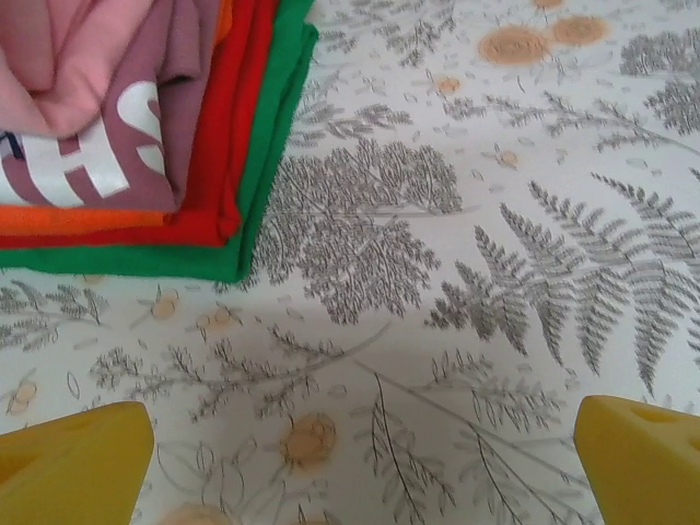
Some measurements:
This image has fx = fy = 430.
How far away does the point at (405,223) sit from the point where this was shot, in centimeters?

20.2cm

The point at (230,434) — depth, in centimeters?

16.3cm

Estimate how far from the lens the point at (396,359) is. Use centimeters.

16.9cm

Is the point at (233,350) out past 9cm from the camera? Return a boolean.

true

